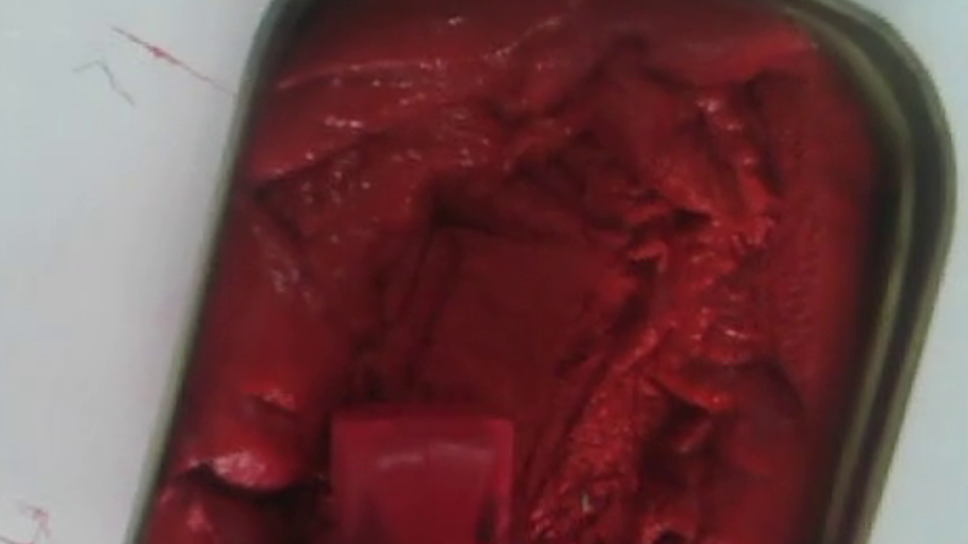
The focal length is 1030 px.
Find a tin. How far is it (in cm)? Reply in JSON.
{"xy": [902, 105], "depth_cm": 12.3}
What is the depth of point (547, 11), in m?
0.116
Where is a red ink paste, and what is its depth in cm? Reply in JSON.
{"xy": [554, 193], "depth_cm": 12.0}
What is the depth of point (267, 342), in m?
0.117
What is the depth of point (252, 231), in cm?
11.8
